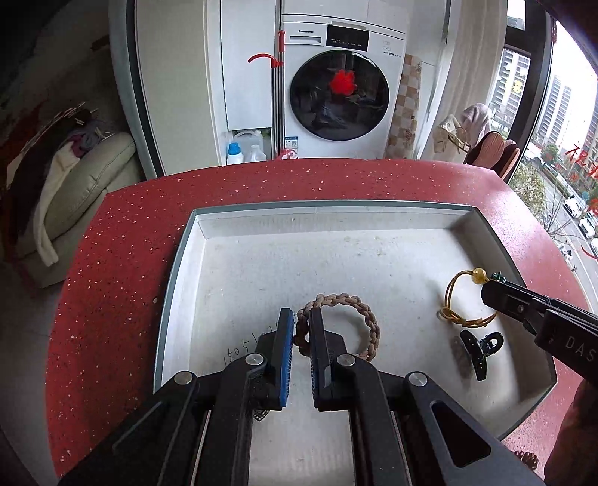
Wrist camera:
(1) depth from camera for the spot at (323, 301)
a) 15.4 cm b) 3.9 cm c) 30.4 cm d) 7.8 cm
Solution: a) 15.4 cm
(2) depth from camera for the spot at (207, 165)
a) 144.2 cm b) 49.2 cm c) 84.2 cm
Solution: c) 84.2 cm
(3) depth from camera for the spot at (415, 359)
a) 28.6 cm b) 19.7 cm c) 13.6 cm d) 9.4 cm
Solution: c) 13.6 cm
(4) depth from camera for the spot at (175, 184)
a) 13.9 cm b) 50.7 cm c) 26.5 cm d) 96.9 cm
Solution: c) 26.5 cm
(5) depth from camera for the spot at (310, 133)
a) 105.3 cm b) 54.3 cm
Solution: a) 105.3 cm
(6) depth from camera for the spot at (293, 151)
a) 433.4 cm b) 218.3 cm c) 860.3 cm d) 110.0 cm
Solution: d) 110.0 cm
